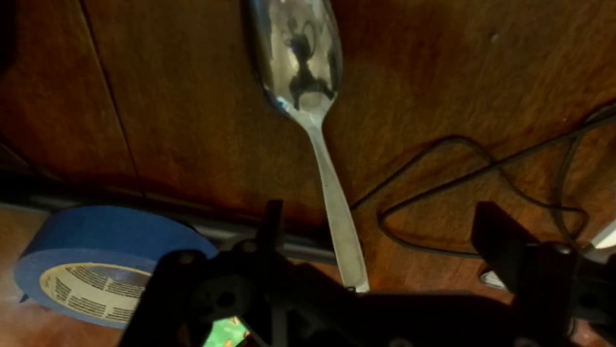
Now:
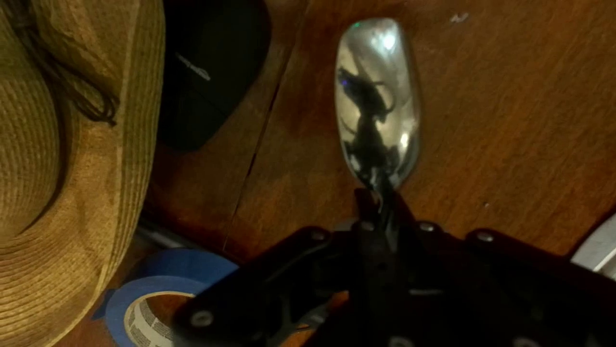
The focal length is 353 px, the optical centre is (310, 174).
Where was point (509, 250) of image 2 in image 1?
on the gripper
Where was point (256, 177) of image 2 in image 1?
[124, 92]
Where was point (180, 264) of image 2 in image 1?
[65, 233]
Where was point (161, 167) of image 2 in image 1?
[0, 112]
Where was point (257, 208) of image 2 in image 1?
[152, 135]
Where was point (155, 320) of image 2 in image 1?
[107, 281]
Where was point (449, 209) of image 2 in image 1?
[430, 64]
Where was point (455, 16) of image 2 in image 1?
out of view
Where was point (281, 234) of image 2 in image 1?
[202, 160]
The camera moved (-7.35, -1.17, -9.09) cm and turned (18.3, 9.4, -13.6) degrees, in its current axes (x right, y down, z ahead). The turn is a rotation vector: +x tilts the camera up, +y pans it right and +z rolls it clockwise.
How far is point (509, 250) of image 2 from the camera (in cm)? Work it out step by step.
Same point in image 1: it moves with the camera, so can't triangulate
Estimated depth ≈ 11.3 cm
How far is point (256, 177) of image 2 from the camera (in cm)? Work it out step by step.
Same point in image 1: (124, 92)
Lens distortion: small
Corrected for the turn = (124, 92) rotated by (-18.3, -9.4, 13.6) degrees = (67, 152)
Shift in x = 67 − 256 = -189 px
Pixels from centre = 67 − 310 = -243 px
Depth = (focal length × move right − pixels from centre × move ahead) ÷ shift = (353 × (-7.35) − (-243) × (-9.09)) ÷ (-189) = (-2594.55 − 2208.87) ÷ (-189) = -4803.42 ÷ (-189) = 25.4 cm
